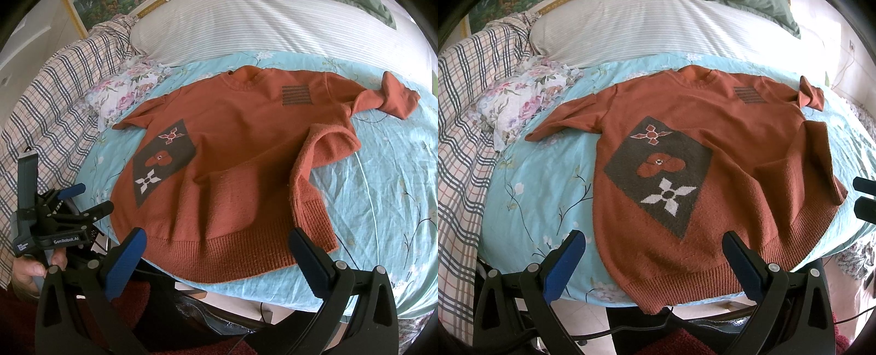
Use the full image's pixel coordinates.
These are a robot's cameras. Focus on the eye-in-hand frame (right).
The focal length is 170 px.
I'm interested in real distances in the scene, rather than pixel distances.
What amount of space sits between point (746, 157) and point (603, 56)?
632 millimetres

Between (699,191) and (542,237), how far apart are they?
23.5 centimetres

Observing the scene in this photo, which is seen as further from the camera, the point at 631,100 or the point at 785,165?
the point at 631,100

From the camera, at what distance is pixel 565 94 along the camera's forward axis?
45.5 cm

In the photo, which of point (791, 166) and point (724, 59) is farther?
point (724, 59)

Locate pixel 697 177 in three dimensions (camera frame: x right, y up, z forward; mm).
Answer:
(60, 8, 227)

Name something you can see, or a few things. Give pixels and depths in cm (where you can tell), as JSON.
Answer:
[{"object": "striped white pillow", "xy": [657, 30]}, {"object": "rust-orange sweater", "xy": [734, 131], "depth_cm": 28.5}, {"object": "plaid blanket", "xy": [460, 136]}, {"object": "floral cloth", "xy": [520, 98], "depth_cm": 36.3}, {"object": "light blue floral sheet", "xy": [542, 191], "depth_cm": 25.0}]

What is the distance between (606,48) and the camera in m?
0.477

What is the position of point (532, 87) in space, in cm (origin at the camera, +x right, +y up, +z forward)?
(-41.2, 32.5, 39.3)

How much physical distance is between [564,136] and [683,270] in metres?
0.354

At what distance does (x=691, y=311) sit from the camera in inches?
23.38

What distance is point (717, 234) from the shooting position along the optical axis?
181 millimetres

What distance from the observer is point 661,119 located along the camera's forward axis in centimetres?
31.6

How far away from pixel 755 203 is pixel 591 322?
96.7cm

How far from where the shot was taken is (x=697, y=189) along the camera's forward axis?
0.706ft

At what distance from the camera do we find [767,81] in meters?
0.366

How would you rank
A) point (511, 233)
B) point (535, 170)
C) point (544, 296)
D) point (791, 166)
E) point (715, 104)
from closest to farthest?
point (544, 296) < point (791, 166) < point (511, 233) < point (535, 170) < point (715, 104)

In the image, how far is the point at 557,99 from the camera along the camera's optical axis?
1.479 ft
